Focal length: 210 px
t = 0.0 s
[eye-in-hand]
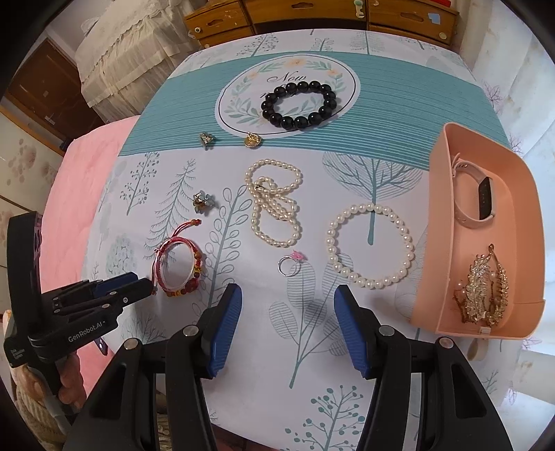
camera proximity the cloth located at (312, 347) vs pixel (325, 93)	the cloth located at (312, 347)
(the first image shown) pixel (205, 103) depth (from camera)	266 mm
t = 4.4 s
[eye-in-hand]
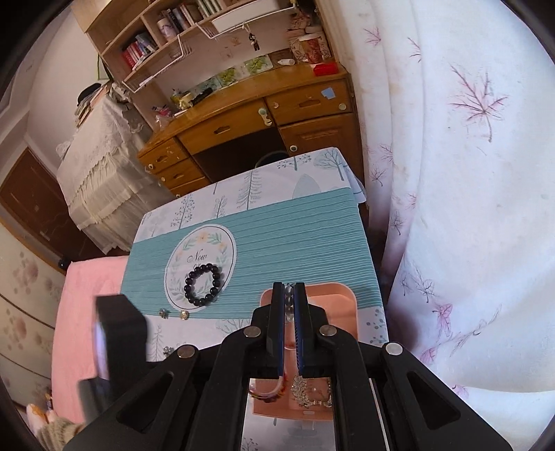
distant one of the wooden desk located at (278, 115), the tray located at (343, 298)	the wooden desk
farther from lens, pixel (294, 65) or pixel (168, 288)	pixel (294, 65)
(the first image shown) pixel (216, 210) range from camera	206 mm
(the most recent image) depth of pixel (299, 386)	242 mm
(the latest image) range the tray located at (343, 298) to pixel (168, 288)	384 mm
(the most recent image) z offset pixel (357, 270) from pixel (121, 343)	236 mm
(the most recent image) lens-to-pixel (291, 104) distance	764 mm
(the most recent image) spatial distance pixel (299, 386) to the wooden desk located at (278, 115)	933 mm
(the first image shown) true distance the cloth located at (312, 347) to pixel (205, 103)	351 mm
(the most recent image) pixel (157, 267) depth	479 mm
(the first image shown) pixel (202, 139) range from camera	226 mm
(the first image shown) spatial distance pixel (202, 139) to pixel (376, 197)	208 mm
